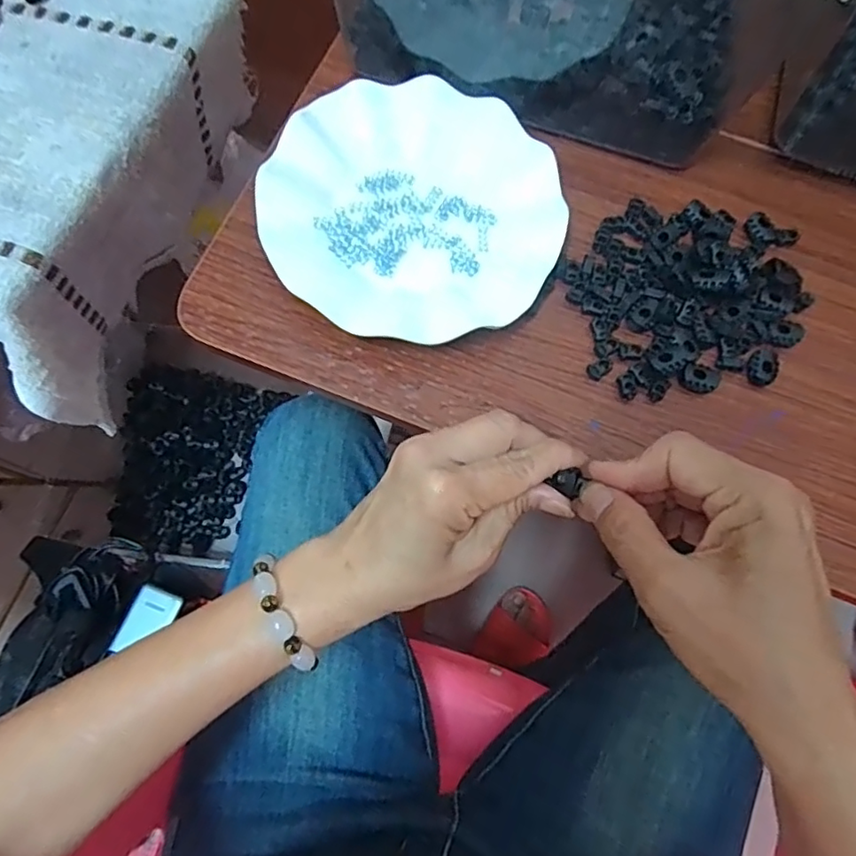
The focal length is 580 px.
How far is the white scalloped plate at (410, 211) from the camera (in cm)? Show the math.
Opposite edges: (255, 209), (568, 209)
Real span ≈ 19.8 cm
Span in pixels = 568 - 255 = 313 px
Depth = focal length * real span / span in pixels = 580 * 19.8 / 313 = 36.7 cm
